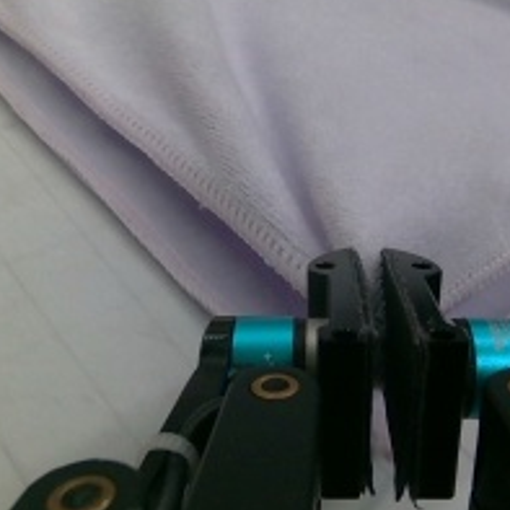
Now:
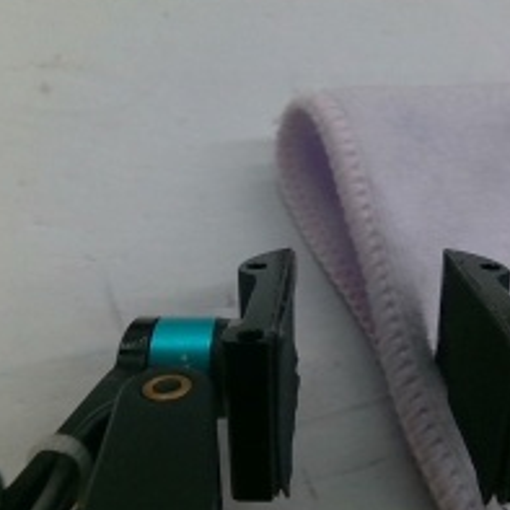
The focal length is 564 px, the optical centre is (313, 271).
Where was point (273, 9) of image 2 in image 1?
out of view
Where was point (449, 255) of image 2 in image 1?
on the gripper
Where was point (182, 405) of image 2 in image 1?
on the gripper
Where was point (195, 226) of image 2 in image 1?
out of view
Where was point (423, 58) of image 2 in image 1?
out of view
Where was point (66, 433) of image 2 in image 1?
on the gripper
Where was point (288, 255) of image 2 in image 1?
on the gripper
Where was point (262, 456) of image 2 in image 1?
on the gripper
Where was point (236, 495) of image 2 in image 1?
on the gripper
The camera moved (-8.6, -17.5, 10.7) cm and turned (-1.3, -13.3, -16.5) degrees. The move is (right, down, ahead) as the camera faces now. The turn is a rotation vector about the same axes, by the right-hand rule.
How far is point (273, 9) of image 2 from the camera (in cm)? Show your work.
Same point in image 1: out of view, so can't triangulate
Depth ~ 17.7 cm
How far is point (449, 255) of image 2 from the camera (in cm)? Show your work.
Same point in image 1: it moves with the camera, so can't triangulate
Depth ~ 9.6 cm
